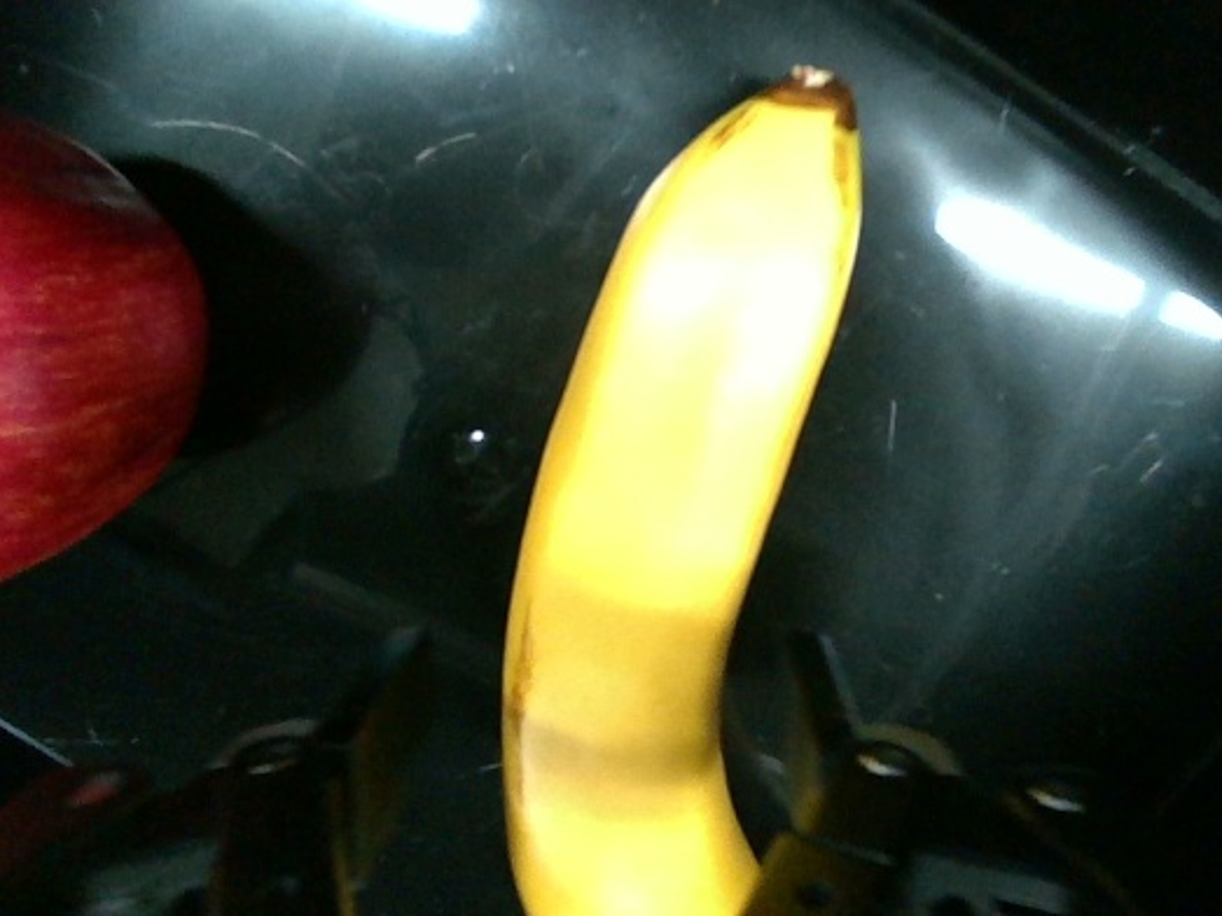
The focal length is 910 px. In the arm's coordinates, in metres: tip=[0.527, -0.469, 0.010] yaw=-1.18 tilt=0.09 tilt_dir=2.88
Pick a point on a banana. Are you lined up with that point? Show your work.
Banana: at (723, 295)
Spot straight below the gripper: (602, 707)
Error right in the image ≈ 0.021 m
Error up in the image ≈ 0.077 m
Image right, in the arm's axes = (cos(yaw), sin(yaw)) = (cos(-1.18), sin(-1.18)) = (0.381, -0.925)
Image up, in the arm's axes = (-sin(yaw), cos(yaw)) = (0.925, 0.381)
Move = error right × image right + error up × image up = 0.021 × (0.381, -0.925) + 0.077 × (0.925, 0.381) = (0.079, 0.010) m
Target = tip + move = (0.527, -0.469) + (0.079, 0.010) = (0.606, -0.459) m
Length of the move = √(0.079² + 0.010²) = 0.080 m
Lined up (within 0.02 m)? 0.080 ≥ 0.02, so no
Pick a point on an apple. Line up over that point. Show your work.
Apple: at (52, 290)
Spot straight below the gripper: (602, 707)
Error right in the image ≈ -0.065 m
Error up in the image ≈ 0.080 m
Image right, in the arm's axes = (cos(yaw), sin(yaw)) = (cos(-1.18), sin(-1.18)) = (0.381, -0.925)
Image up, in the arm's axes = (-sin(yaw), cos(yaw)) = (0.925, 0.381)
Move = error right × image right + error up × image up = -0.065 × (0.381, -0.925) + 0.080 × (0.925, 0.381) = (0.049, 0.091) m
Target = tip + move = (0.527, -0.469) + (0.049, 0.091) = (0.576, -0.378) m
Length of the move = √(0.049² + 0.091²) = 0.103 m
Lined up before the move (within 0.02 m)? 0.103 ≥ 0.02, so no
